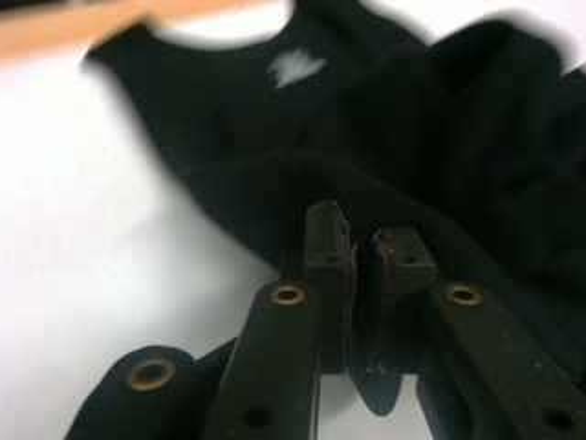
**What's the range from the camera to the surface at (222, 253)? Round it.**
The depth is 18 cm.

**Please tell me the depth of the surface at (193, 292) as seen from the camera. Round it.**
Depth: 17 cm.

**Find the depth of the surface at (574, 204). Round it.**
15 cm.

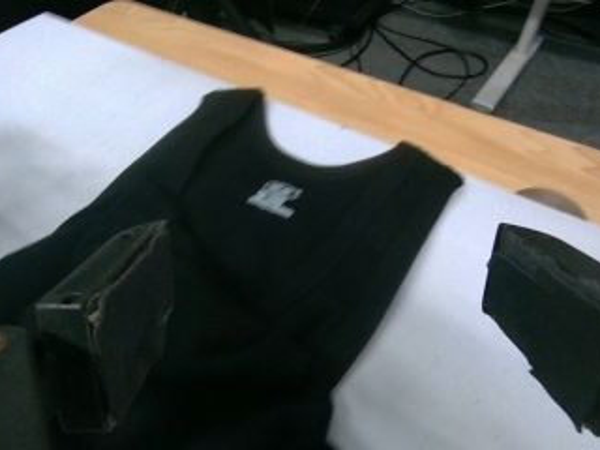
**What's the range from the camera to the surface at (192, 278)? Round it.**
The depth is 23 cm.

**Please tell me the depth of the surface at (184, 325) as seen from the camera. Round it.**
Depth: 21 cm.

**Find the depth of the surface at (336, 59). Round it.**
153 cm.

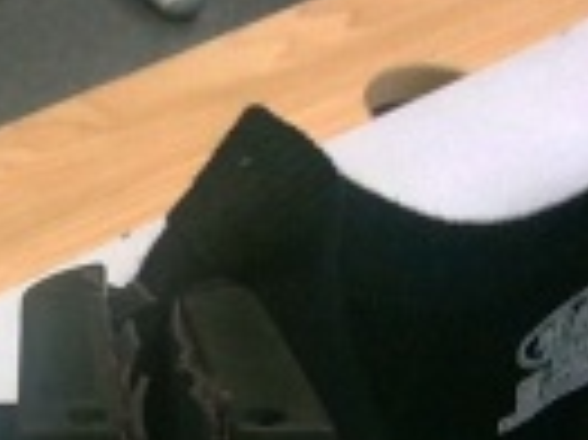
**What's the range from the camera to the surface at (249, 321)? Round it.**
The depth is 10 cm.

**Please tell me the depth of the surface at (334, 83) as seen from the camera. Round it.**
Depth: 42 cm.

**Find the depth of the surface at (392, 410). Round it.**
16 cm.

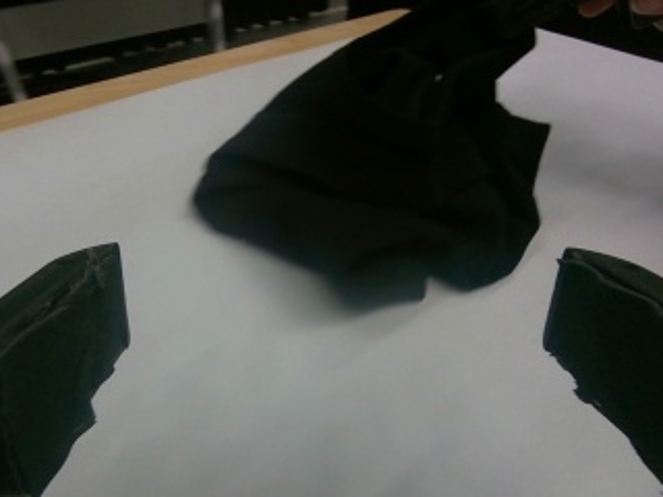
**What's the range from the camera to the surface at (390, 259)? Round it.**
The depth is 23 cm.

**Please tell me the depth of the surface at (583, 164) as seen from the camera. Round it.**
Depth: 33 cm.

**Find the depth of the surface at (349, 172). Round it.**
25 cm.

